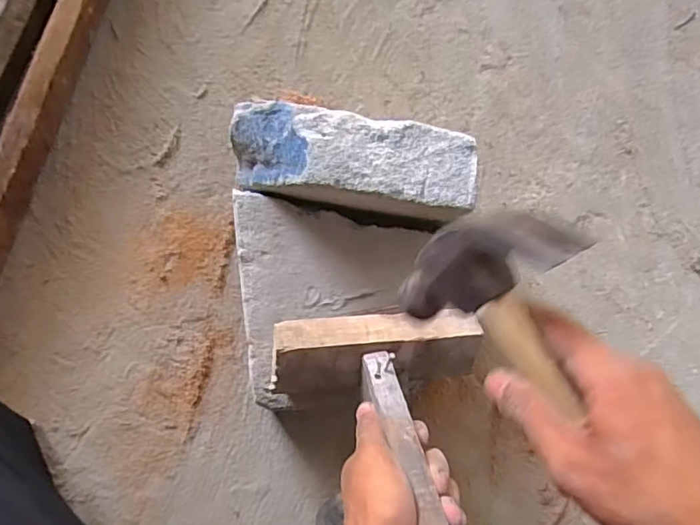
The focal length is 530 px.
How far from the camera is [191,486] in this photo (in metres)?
0.50

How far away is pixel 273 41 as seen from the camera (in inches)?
20.38

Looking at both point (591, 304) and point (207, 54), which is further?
point (591, 304)

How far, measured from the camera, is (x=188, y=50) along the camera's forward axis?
0.51 meters

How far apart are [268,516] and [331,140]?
36.5 centimetres

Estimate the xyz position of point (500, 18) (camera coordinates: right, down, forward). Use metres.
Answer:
(0.157, -0.255, 0.557)

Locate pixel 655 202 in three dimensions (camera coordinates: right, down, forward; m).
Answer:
(0.338, -0.066, 0.588)

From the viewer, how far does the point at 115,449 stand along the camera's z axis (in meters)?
0.49

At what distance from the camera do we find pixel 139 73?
1.630ft

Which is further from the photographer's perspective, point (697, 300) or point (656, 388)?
point (697, 300)

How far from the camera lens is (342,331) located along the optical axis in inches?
16.38

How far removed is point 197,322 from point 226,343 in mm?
34

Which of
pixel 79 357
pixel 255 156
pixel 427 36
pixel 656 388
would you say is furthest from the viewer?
pixel 427 36

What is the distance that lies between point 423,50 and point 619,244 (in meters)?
0.30

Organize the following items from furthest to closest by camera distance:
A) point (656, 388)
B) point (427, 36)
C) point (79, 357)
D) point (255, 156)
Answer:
point (427, 36) → point (79, 357) → point (255, 156) → point (656, 388)

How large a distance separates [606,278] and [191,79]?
0.47 metres

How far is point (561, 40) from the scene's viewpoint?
56.8 cm

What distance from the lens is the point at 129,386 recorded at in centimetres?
49.4

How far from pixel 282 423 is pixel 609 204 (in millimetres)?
418

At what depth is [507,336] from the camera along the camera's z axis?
0.28 metres

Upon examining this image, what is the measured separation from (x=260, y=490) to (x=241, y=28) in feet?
1.47

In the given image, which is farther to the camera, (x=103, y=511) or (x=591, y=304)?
(x=591, y=304)

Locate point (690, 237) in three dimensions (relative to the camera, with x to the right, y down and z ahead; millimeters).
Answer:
(378, -28, 590)
